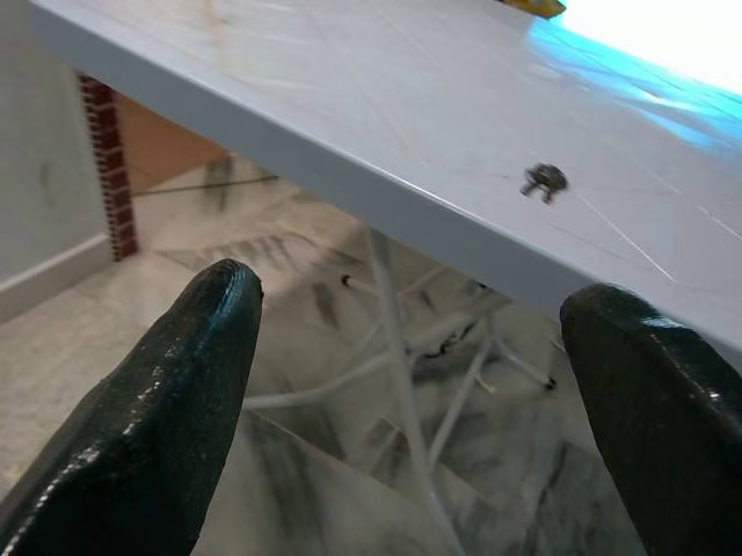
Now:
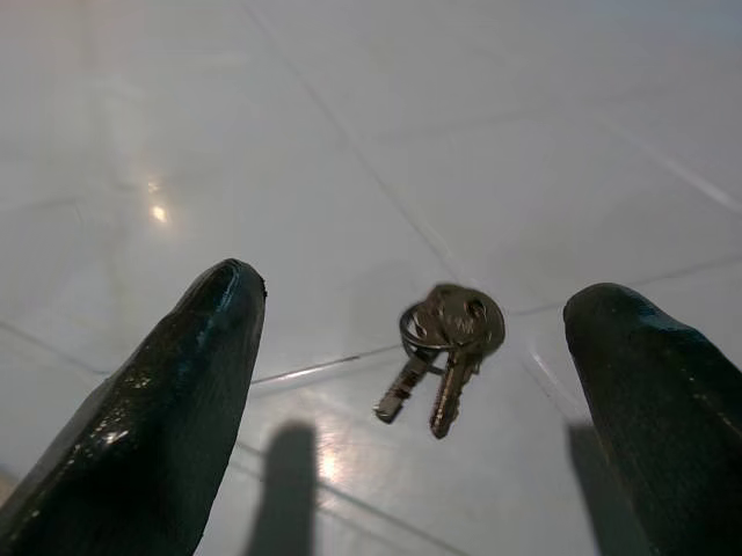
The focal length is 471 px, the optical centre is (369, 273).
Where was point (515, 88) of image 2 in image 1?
[566, 108]
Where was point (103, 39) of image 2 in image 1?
[325, 20]
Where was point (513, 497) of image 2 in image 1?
[585, 212]
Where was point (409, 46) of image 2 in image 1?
[506, 75]
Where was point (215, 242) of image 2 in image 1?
[435, 118]
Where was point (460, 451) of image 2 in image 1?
[563, 198]
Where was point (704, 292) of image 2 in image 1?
[657, 190]
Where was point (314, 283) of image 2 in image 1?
[488, 142]
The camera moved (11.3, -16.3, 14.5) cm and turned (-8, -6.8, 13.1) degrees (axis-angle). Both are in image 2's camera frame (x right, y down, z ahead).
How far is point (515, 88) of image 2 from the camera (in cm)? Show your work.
In image 1: (566, 108)
Lens distortion: small
Corrected for the turn = (566, 108) rotated by (8, 6.8, -13.1) degrees = (595, -36)
Shift in y = -36 - 88 = -124 px
Pixels from centre = -36 - 273 = -309 px
Depth = (focal length * move down - pixels from centre * move ahead) / shift = (471 * (-16.3) - (-309) * 14.5) / (-124) = (-7677.3 - (-4480.5)) / (-124) = -3196.8 / (-124) = 25.8 cm
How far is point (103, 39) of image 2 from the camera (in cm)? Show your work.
In image 1: (325, 20)
Lens distortion: small
Corrected for the turn = (325, 20) rotated by (8, 6.8, -13.1) degrees = (311, -56)
Shift in x = 311 - 103 = 208 px
Pixels from centre = 311 - 369 = -58 px
Depth = (focal length * move right - pixels from centre * move ahead) / shift = (471 * 11.3 - (-58) * 14.5) / 208 = (5322.3 - (-841)) / 208 = 6163.3 / 208 = 29.6 cm
